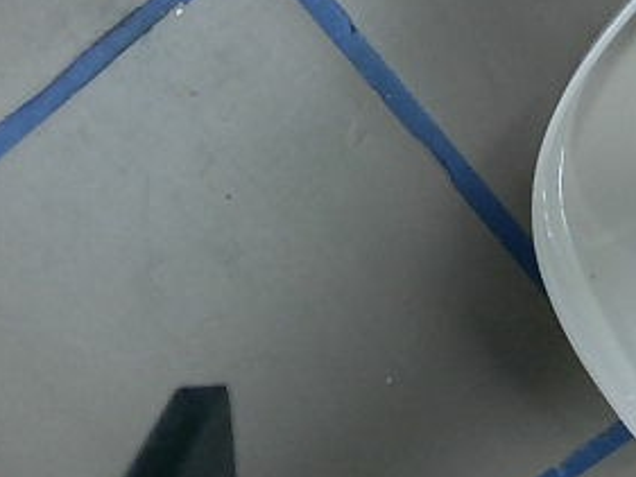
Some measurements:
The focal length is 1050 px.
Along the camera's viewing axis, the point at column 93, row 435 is 17.0 inches out.
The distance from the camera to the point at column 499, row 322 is 15.8 inches.
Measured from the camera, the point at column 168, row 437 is 5.2 inches away.
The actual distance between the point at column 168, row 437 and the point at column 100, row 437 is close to 12.2 inches.
